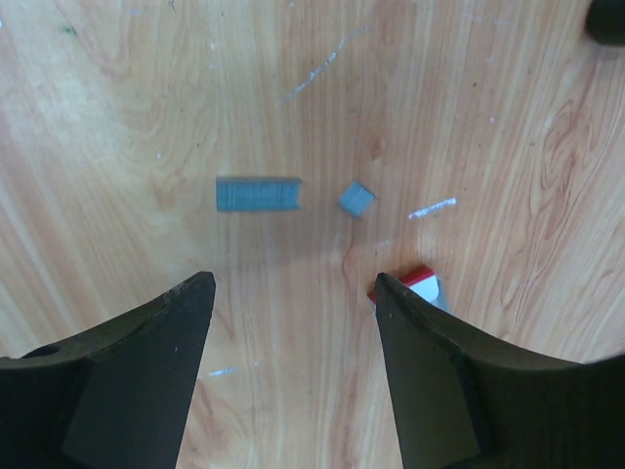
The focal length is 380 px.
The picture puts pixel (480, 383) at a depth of 0.06 meters.
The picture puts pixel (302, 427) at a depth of 0.26 meters.
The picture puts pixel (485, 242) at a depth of 0.21 meters.
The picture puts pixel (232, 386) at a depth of 0.22 meters.
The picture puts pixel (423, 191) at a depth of 0.18 meters.
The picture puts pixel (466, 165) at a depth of 0.18 meters.
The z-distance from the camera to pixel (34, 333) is 0.17 meters.
